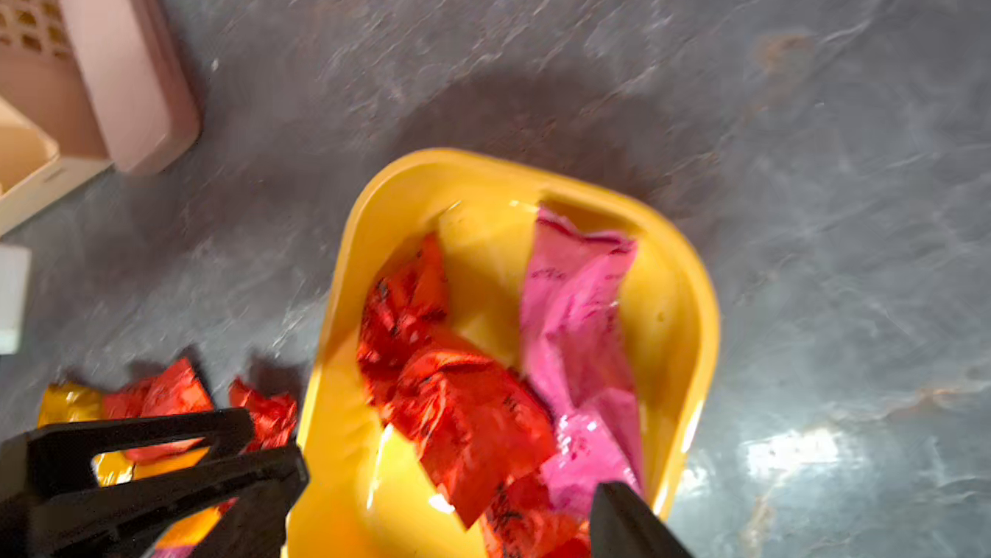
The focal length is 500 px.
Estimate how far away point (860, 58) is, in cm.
21.3
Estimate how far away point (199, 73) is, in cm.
37.3
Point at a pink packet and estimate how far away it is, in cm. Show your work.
Location: (573, 337)
Edge pixels: (523, 363), (627, 360)
Span in the image = √((627 - 523)² + (363 - 360)²) = 104 px
True span ≈ 4.5 cm
Depth = focal length × true span / span in the image = 500 × 4.5 / 104 = 21.6 cm
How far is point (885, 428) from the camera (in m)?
0.212
